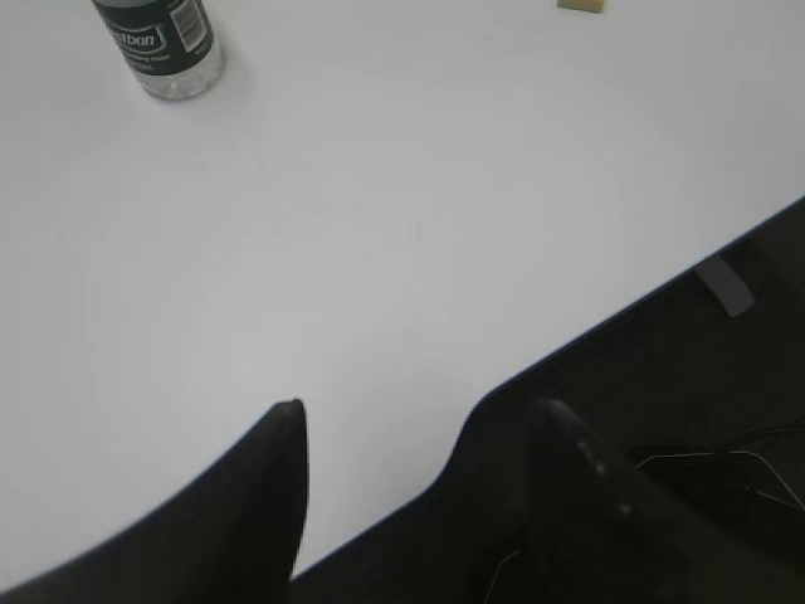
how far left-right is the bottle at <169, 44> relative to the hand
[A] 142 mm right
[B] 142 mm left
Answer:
B
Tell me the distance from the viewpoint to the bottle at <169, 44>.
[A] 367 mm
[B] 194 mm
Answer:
A
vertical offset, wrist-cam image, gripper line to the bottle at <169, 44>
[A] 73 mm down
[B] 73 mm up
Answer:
B
